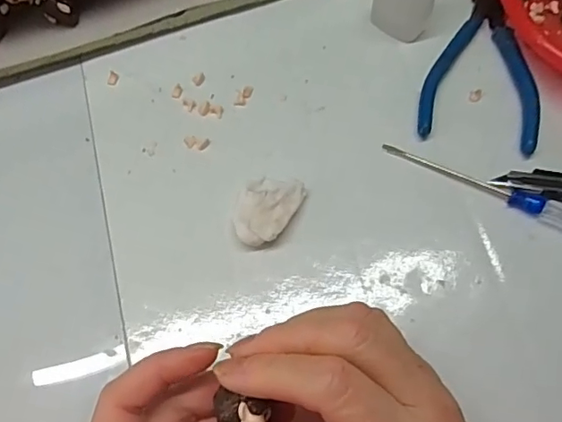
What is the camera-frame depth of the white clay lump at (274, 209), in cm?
29.6
